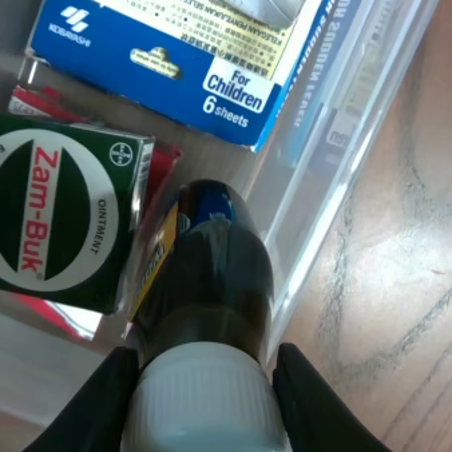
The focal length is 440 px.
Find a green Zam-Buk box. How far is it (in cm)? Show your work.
Pixel: (51, 175)
Endpoints: (26, 293), (59, 124)
Size in pixels = sqrt((59 - 26)^2 + (293 - 124)^2) = 172 px
True size: about 5.9 cm
Distance from the camera = focal length * true size / size in pixels = 440 * 5.9 / 172 = 15.1 cm
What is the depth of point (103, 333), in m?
0.224
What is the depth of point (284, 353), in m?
0.087
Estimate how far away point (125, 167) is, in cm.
14.0
